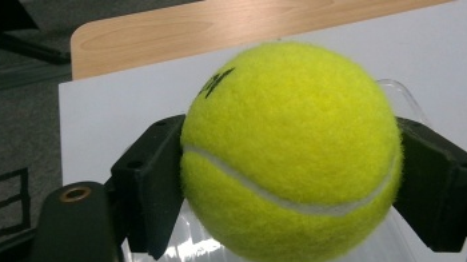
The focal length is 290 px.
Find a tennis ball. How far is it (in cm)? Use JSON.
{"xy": [291, 159], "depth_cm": 7.3}
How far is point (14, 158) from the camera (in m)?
0.960
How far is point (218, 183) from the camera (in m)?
0.080
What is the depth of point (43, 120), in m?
1.028
